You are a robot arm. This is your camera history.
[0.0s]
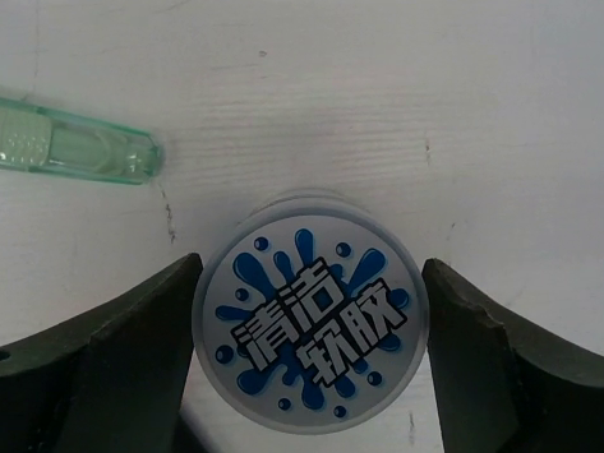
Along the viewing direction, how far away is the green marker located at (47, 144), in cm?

18.4

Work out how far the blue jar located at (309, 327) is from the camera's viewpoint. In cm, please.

13.5

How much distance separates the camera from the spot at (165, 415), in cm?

11.6

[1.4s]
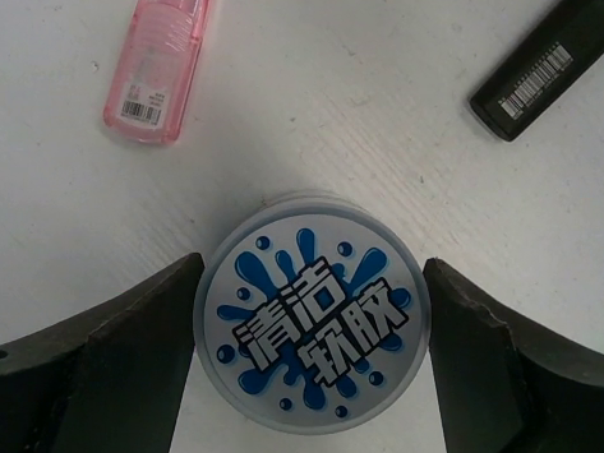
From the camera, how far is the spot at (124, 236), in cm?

20.0

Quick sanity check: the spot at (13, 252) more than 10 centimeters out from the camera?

yes

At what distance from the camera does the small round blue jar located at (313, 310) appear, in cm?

13.4

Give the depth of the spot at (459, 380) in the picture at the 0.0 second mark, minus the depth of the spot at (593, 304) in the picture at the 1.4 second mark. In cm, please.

-10.4

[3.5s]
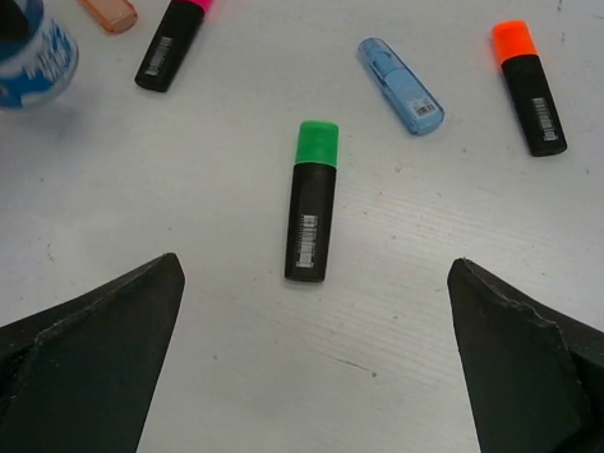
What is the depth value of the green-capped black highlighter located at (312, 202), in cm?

30.5

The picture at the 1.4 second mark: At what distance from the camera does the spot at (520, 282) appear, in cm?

20.6

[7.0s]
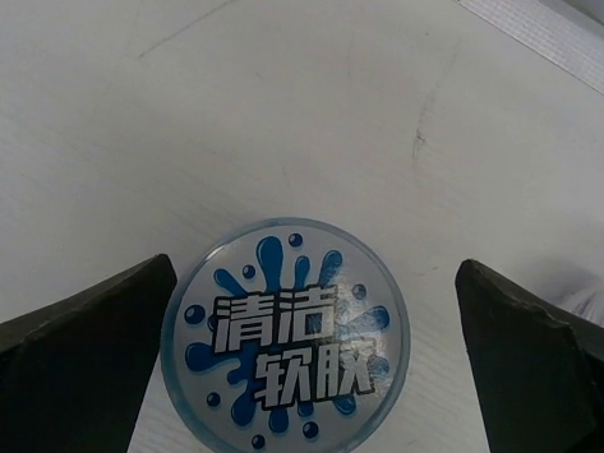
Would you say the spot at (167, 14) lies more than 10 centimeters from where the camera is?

yes

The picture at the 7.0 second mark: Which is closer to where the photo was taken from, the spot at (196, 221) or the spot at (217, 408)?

spot at (217, 408)

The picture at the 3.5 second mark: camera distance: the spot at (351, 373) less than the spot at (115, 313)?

no

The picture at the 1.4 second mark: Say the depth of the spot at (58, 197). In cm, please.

19.7

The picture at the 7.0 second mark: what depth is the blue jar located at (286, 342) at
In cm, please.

12.6

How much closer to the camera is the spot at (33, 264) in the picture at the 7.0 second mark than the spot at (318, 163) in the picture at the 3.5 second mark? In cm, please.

12.2

